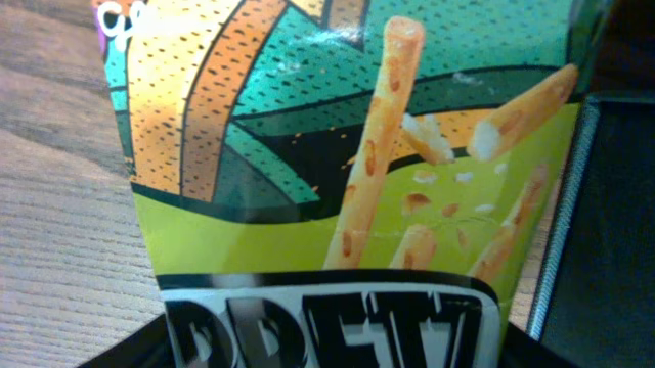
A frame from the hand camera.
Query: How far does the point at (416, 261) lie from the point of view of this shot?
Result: About 56 millimeters.
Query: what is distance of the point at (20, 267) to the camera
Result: I'd estimate 99 millimeters.
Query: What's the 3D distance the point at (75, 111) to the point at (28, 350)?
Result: Around 84 millimeters, point to point.
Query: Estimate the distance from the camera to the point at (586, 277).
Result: That's 98 millimeters.
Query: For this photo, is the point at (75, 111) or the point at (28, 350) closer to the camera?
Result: It looks like the point at (75, 111) is nearer.
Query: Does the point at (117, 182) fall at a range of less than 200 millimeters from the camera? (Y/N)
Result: Y.
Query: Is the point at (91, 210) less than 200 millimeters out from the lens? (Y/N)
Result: Y.
